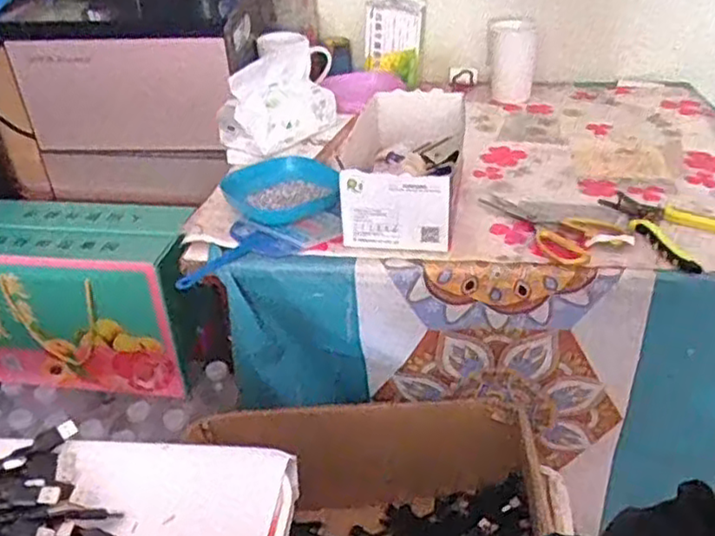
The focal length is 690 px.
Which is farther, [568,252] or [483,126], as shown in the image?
[483,126]

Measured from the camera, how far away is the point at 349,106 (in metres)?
1.062

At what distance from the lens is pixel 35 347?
103.0 centimetres

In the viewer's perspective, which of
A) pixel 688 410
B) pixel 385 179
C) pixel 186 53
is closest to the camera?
pixel 385 179

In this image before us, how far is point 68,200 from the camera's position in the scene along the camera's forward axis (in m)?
1.092

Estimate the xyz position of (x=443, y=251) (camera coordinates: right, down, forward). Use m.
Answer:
(0.096, -0.019, 0.769)

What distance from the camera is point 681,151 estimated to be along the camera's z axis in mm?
958

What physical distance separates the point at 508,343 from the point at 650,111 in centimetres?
53.1

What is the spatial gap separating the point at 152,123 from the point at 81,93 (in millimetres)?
102

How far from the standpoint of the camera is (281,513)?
0.523 metres

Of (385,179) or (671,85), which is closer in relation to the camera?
(385,179)

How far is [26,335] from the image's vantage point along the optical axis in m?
1.018

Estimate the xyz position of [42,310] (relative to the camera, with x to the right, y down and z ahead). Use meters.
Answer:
(-0.438, 0.060, 0.984)

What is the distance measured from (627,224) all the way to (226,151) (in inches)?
21.15

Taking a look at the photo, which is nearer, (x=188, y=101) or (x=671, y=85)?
(x=188, y=101)

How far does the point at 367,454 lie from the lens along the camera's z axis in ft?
2.955

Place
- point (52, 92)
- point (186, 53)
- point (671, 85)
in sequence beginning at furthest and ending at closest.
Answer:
point (671, 85), point (52, 92), point (186, 53)

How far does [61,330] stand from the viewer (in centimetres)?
99.7

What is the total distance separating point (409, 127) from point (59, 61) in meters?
0.479

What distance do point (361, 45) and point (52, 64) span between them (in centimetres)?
48.3

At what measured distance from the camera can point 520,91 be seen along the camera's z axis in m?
1.156

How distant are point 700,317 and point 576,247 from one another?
15.1cm

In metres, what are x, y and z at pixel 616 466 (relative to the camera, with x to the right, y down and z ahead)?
(0.333, 0.255, 0.881)
